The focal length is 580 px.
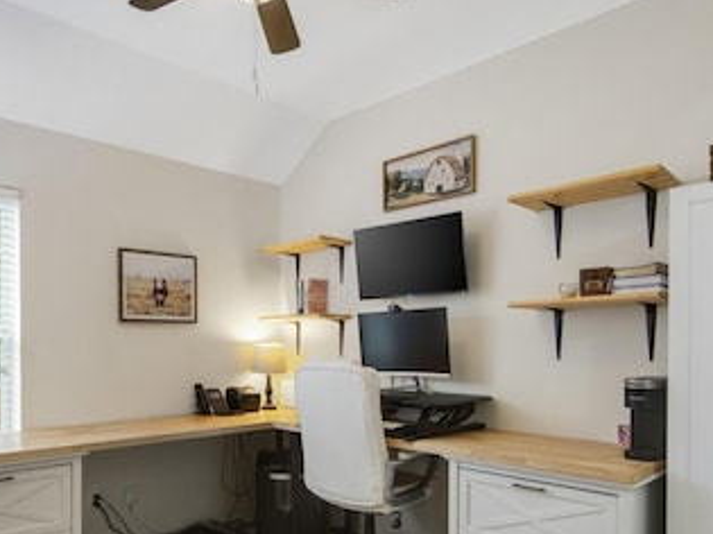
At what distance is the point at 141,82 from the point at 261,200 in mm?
1229

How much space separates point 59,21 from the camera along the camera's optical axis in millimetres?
2772

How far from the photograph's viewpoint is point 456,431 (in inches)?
112

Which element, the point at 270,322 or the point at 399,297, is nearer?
the point at 399,297

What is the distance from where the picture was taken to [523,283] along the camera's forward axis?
3.09m

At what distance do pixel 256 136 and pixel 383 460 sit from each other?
2.36 meters

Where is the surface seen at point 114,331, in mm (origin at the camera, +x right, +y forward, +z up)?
(-1457, 3270, -389)

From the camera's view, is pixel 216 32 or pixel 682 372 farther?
pixel 216 32

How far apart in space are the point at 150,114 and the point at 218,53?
578 millimetres

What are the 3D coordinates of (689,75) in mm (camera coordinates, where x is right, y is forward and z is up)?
(1363, 2745, 768)

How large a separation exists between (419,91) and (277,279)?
5.22 feet

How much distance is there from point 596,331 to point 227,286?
2304 mm

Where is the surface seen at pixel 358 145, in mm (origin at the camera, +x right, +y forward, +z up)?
(-18, 3920, 756)

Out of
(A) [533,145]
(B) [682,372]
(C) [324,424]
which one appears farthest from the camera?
(A) [533,145]

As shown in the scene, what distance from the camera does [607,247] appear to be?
112 inches

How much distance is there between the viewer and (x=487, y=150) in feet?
10.9

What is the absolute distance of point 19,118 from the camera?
3.02m

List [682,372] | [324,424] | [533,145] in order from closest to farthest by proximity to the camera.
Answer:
[682,372], [324,424], [533,145]

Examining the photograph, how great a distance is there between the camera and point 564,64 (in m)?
3.11

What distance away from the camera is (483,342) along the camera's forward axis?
3.21m

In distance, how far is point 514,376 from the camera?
10.0ft

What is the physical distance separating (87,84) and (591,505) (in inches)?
122

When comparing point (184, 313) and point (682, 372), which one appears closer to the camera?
point (682, 372)
